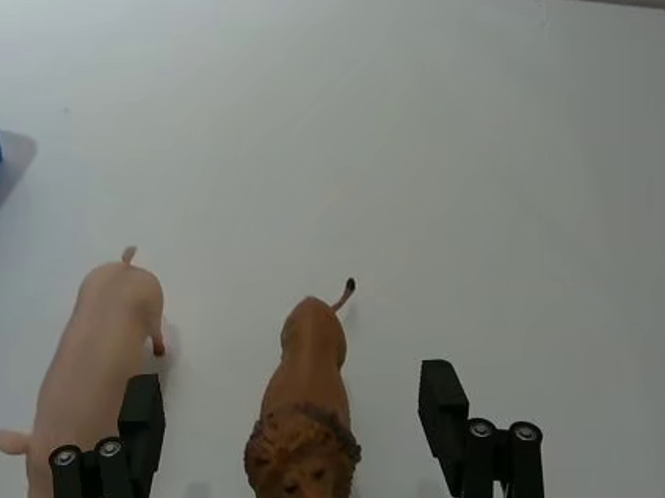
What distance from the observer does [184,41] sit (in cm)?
40.2

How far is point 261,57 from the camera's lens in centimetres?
40.0

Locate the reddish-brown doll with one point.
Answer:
(308,345)

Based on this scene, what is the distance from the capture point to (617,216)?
0.336 m

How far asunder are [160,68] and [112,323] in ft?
0.750

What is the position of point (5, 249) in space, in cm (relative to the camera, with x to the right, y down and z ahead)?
(-15.4, 0.1, 27.7)

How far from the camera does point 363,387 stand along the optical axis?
255mm

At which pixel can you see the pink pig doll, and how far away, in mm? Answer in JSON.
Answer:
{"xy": [96, 370], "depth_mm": 195}

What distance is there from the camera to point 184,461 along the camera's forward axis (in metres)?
0.227

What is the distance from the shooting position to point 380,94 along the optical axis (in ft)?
1.266

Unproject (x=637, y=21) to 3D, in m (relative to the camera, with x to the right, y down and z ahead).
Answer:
(0.221, -0.166, 0.463)

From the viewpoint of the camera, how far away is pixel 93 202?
302mm

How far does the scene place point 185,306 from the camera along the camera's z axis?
0.886 feet

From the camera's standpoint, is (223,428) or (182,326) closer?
(223,428)

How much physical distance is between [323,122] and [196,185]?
0.293 ft

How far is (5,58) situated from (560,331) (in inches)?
14.13

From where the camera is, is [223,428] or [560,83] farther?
[560,83]

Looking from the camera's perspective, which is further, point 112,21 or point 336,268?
point 112,21

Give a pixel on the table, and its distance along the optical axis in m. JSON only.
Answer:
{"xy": [590, 133], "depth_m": 0.381}

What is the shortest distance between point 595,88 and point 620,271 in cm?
15.5
